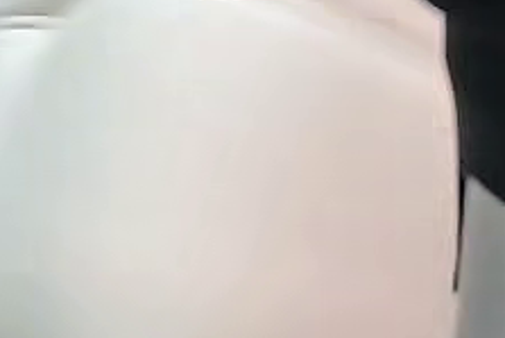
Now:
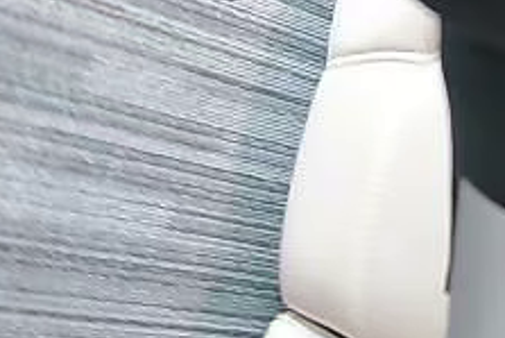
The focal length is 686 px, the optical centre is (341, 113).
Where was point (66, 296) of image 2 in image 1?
out of view
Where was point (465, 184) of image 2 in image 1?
on the gripper
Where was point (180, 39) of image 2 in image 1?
out of view
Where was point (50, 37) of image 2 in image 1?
out of view
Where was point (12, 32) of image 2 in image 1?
out of view
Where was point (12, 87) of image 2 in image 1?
out of view
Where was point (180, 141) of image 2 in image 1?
out of view
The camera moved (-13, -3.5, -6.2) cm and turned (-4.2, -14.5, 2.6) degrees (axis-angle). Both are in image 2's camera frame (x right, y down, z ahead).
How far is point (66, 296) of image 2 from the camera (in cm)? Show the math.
Same point in image 1: out of view, so can't triangulate
Estimated depth ≈ 55.1 cm
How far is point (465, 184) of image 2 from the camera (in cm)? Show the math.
Same point in image 1: it moves with the camera, so can't triangulate
Estimated depth ≈ 7.2 cm
